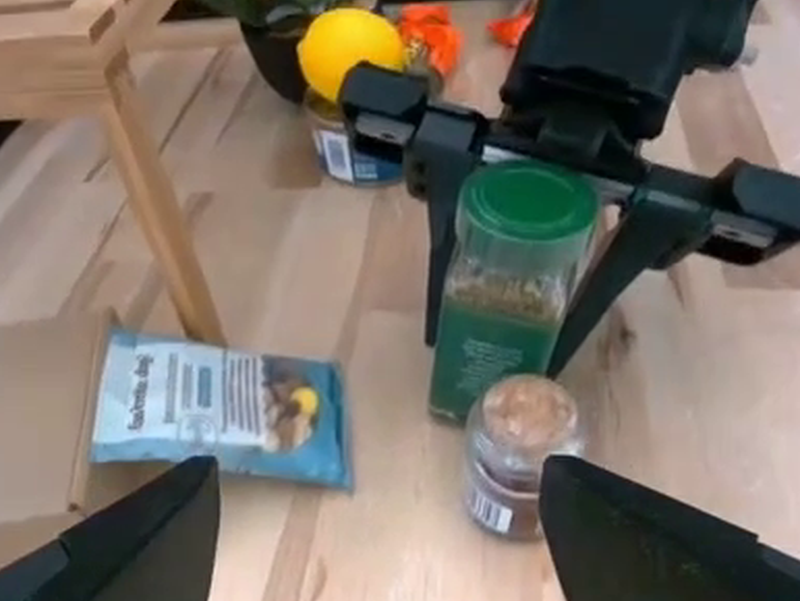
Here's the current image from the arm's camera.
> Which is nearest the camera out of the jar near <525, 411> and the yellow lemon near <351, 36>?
The jar.
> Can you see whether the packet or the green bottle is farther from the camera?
The packet.
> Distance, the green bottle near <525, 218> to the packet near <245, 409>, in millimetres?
128 millimeters.
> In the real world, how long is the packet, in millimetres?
104 millimeters.
